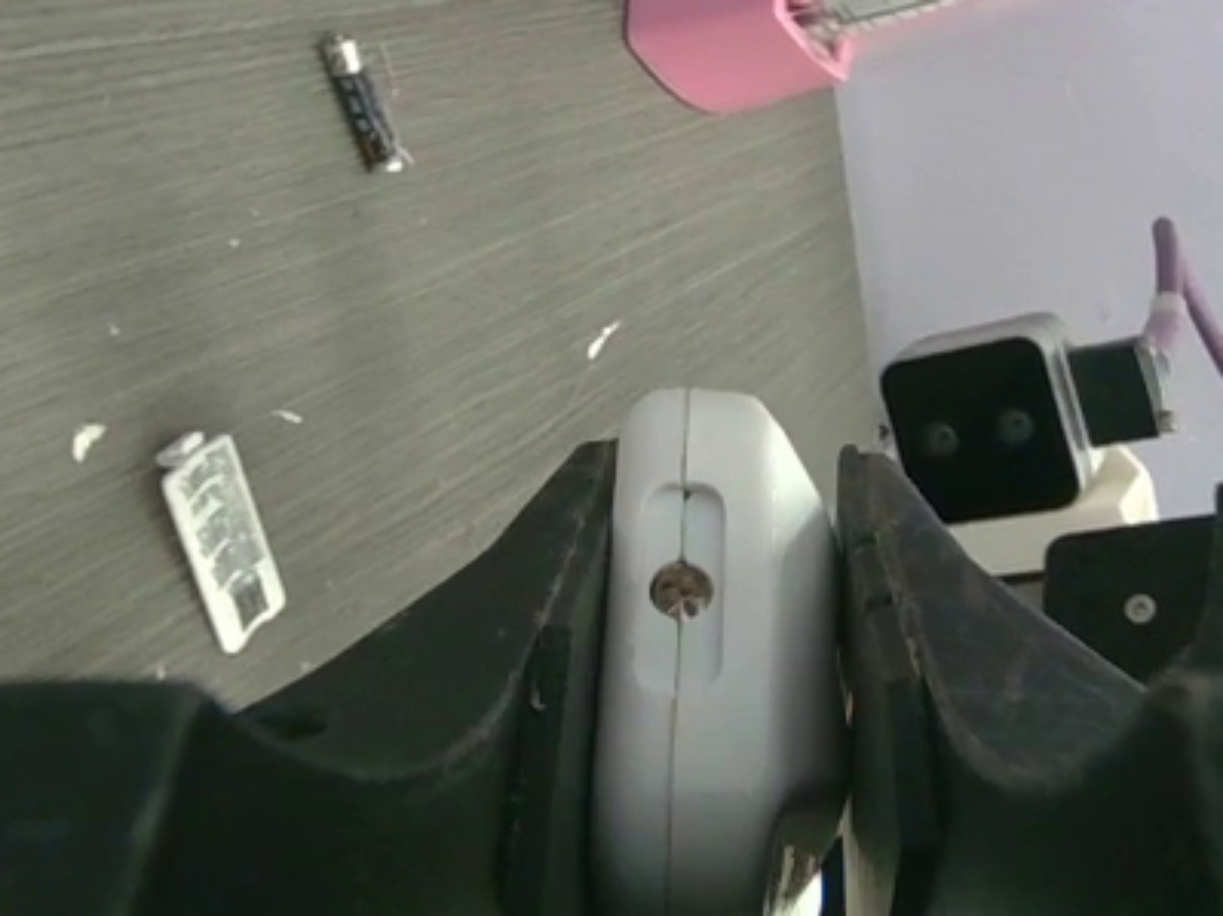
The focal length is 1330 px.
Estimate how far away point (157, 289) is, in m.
0.333
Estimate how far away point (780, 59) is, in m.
0.556
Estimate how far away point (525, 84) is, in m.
0.481
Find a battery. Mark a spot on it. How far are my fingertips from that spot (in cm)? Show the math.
Where the fingertips would meet: at (719, 473), depth ≈ 14.9 cm
Battery: at (354, 84), depth ≈ 39.3 cm
Forward = object depth − fingertip depth = 39.3 − 14.9 = 24.4 cm
Right of the fingertips ≈ -11.4 cm
Down from the fingertips ≈ -8.5 cm
Total distance = √(forward² + right² + down²) = √(24.4² + (-11.4)² + (-8.5)²) = 28.2 cm
